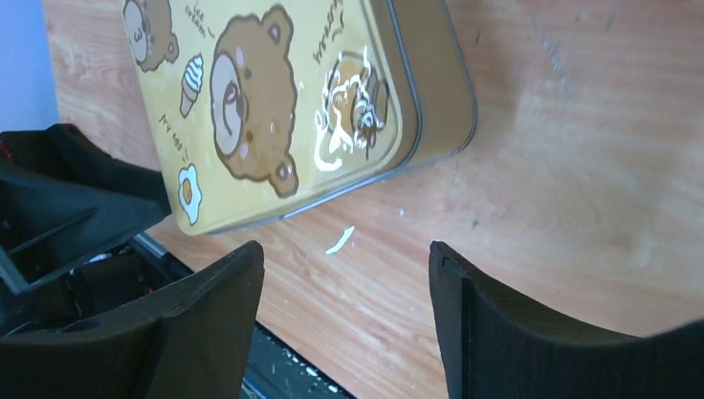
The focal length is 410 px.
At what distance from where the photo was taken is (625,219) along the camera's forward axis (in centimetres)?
15.9

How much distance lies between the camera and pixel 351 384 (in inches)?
11.38

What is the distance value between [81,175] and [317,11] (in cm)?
24.9

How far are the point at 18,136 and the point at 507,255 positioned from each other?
1.070 feet

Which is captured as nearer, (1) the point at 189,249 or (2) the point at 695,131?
(2) the point at 695,131

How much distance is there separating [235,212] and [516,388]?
0.176 meters

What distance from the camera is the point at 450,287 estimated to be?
116mm

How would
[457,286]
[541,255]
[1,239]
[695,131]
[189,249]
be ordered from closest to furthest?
1. [457,286]
2. [695,131]
3. [541,255]
4. [1,239]
5. [189,249]

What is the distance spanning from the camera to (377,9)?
0.149 metres

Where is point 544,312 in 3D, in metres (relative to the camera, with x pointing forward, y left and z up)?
(0.084, -0.040, -0.023)

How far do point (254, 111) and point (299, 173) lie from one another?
43 millimetres

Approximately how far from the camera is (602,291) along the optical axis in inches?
6.67

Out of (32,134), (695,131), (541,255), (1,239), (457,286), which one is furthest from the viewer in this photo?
(32,134)

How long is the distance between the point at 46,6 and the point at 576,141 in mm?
659

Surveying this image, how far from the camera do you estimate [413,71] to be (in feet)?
0.509

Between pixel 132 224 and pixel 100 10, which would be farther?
pixel 100 10

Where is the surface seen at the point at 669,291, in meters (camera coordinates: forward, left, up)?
(0.154, -0.122, -0.035)

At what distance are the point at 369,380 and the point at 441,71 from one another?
205mm

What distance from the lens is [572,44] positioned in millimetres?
159

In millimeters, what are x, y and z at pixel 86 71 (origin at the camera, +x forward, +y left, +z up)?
(496, 317, 153)

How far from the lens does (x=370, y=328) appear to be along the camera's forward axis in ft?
0.871

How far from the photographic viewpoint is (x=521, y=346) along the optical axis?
0.065 m

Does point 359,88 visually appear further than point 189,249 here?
No
